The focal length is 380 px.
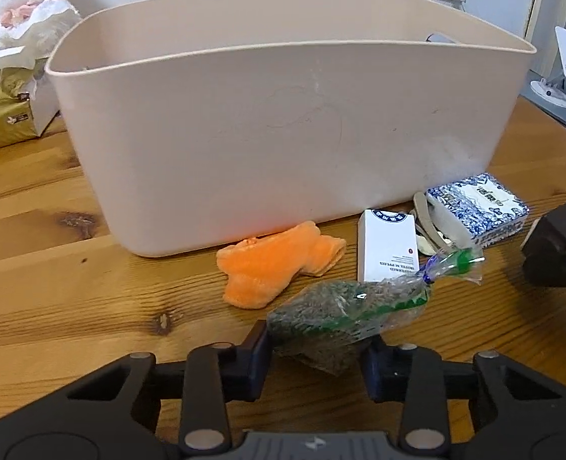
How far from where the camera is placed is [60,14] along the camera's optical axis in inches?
13.04

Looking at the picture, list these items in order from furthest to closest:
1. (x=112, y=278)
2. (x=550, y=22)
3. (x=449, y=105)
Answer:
(x=550, y=22) > (x=112, y=278) > (x=449, y=105)

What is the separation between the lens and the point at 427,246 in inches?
8.07

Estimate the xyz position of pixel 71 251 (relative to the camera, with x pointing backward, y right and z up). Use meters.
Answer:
(-0.211, -0.134, -0.012)

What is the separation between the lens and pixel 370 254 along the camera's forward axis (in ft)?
0.62

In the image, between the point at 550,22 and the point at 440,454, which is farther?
the point at 550,22

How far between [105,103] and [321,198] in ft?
0.39

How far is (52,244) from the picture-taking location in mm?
215

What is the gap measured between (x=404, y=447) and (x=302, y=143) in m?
0.13

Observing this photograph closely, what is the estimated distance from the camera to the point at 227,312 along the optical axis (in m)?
0.18

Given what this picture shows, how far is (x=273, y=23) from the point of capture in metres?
0.30

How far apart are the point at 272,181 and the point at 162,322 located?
0.09 m

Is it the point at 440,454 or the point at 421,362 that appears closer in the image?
the point at 440,454

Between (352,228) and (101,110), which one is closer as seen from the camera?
(101,110)

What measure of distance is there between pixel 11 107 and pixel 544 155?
1.763 feet

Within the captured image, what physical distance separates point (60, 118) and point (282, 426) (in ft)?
1.26

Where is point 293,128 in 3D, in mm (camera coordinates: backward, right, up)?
(-157, 4, 43)

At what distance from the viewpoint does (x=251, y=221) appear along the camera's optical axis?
19.5 cm

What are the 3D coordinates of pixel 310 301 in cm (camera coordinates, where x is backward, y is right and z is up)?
(-13.0, 1.0, -2.5)

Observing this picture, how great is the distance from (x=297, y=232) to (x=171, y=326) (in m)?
0.08

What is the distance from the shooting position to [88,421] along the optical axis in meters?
0.06

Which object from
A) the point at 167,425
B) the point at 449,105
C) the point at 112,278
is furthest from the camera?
the point at 112,278

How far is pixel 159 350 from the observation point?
166mm
